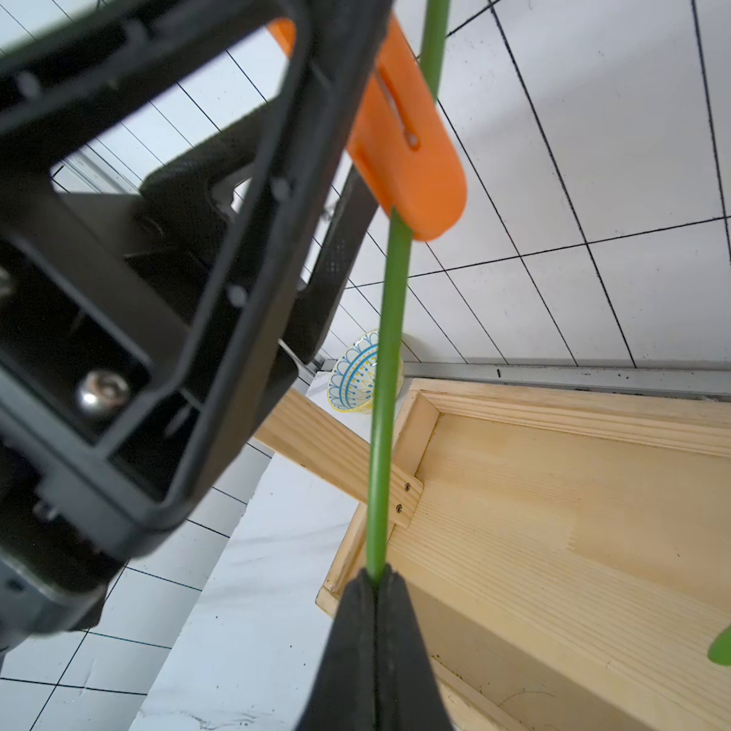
What forward advance puts the fingertips level with the green stem located at column 384, row 402, in cm? 1.1 cm
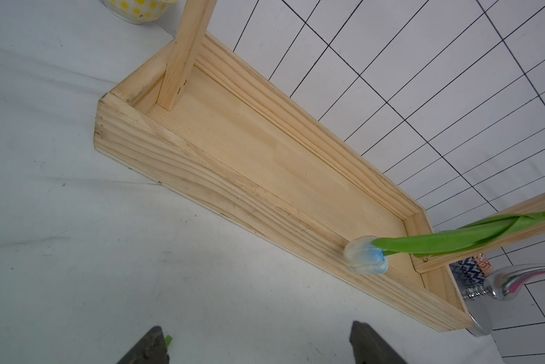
What forward advance puts the fingertips level with the small patterned bowl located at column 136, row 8, in cm? 30.6 cm
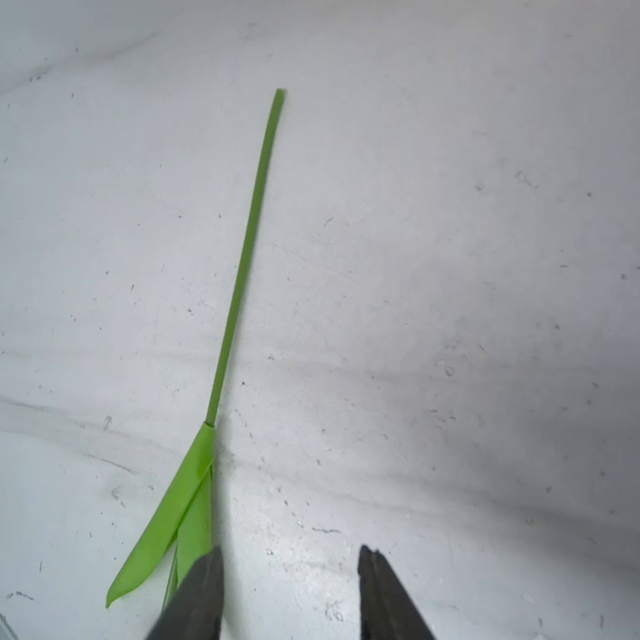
What forward advance puts the fingertips level with the green stem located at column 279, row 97, in cm? 20.7 cm
